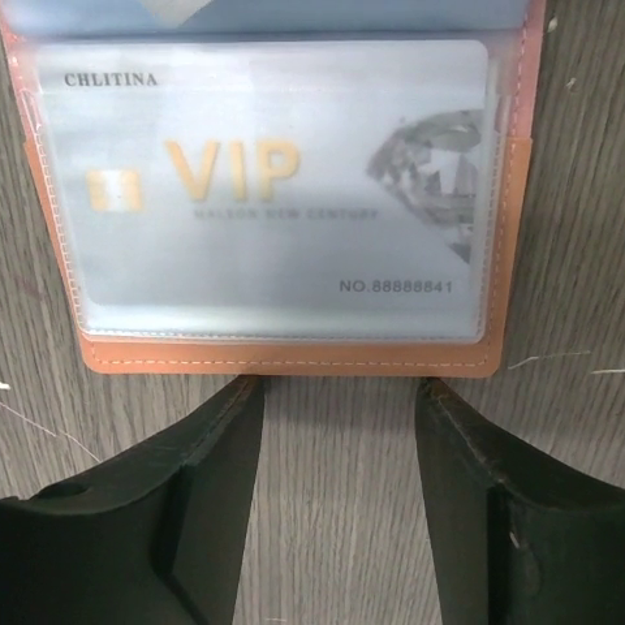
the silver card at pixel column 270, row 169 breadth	2.5 inches
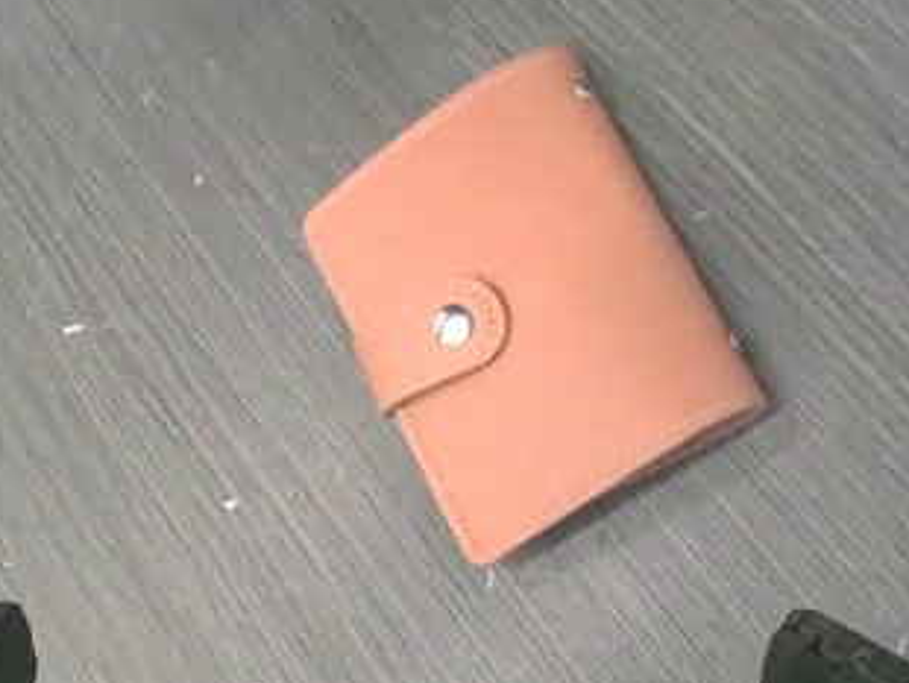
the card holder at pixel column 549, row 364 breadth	3.1 inches
